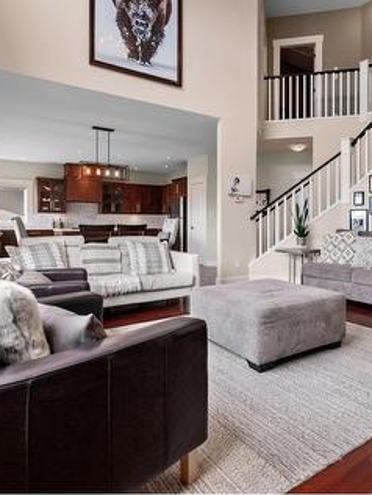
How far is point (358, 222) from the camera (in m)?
4.918
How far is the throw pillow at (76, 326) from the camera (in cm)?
110.1
